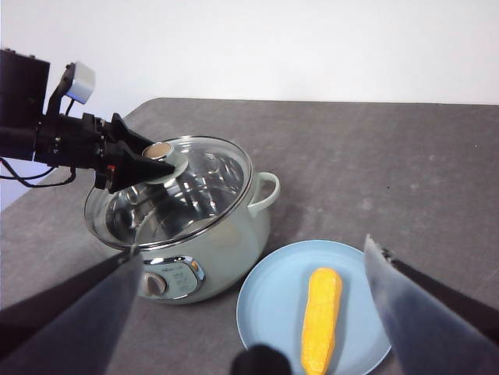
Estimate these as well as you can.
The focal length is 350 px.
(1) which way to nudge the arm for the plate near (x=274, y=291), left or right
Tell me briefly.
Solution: Pretty sure it's right.
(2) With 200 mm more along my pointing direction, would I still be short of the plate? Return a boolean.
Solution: true
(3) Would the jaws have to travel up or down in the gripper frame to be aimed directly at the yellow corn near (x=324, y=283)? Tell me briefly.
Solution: The gripper should go down.
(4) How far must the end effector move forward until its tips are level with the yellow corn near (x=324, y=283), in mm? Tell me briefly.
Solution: Something like 245 mm.
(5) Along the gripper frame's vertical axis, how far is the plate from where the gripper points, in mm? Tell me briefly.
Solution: I'd say 235 mm down.
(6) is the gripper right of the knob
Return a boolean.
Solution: true
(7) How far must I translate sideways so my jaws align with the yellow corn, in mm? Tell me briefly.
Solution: I'd say 86 mm to the right.
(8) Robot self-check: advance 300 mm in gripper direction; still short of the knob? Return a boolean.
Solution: false
